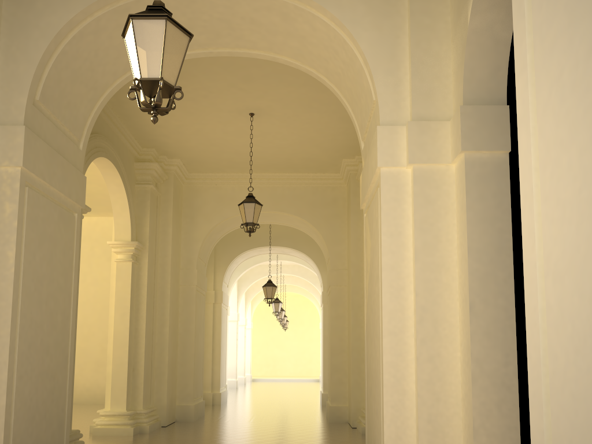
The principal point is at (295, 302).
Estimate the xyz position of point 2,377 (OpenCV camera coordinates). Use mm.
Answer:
(-2819, 720, 4855)

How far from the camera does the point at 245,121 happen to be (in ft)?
34.9

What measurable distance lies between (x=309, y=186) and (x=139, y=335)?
235 inches

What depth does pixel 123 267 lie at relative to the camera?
1144cm

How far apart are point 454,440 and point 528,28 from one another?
3696 mm

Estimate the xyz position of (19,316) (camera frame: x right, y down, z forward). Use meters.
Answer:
(-2.76, 0.14, 5.07)

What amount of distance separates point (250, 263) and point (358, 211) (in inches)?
450

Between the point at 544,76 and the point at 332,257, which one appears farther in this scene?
the point at 332,257

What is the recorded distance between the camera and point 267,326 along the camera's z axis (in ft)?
131

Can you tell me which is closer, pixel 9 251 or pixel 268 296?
pixel 9 251

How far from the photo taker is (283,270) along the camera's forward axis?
1074 inches

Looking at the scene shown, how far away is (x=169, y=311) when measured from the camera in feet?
41.0

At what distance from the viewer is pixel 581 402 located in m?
1.42

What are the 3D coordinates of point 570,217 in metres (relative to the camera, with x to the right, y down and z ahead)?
(0.80, -0.25, 1.48)

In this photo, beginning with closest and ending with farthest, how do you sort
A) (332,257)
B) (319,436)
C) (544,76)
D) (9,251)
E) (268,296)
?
1. (544,76)
2. (9,251)
3. (319,436)
4. (332,257)
5. (268,296)

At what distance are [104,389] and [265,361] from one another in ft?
74.0

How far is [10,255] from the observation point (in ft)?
16.3

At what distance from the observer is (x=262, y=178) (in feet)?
44.9

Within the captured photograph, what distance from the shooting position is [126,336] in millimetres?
11278

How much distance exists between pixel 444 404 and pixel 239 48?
16.6ft

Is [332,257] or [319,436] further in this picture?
[332,257]

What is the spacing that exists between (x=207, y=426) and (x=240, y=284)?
15.6 m

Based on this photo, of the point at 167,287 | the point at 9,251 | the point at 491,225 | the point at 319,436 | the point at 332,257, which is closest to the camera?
the point at 491,225
